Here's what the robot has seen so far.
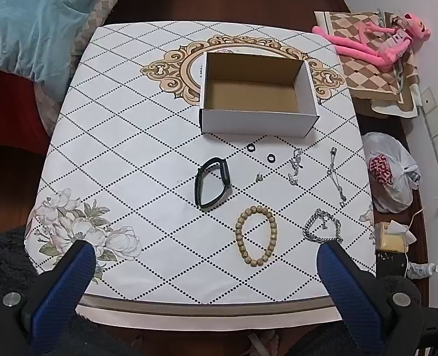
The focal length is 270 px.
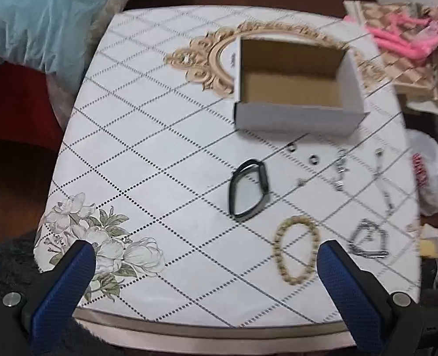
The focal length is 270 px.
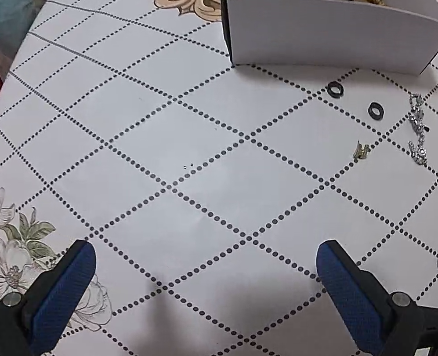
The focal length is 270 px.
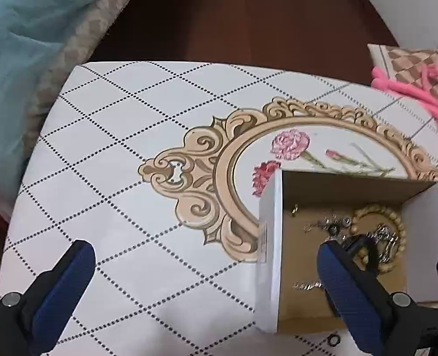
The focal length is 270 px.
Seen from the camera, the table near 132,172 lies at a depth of 26.2 centimeters.
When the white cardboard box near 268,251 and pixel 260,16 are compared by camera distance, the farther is pixel 260,16.
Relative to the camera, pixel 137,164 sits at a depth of 26.6 centimeters.
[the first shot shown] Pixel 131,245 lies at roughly 36.0 centimeters from the camera.
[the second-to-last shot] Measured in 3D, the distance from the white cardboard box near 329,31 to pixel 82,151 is 20.1 centimeters.
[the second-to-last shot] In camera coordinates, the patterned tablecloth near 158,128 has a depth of 18.8 centimeters.
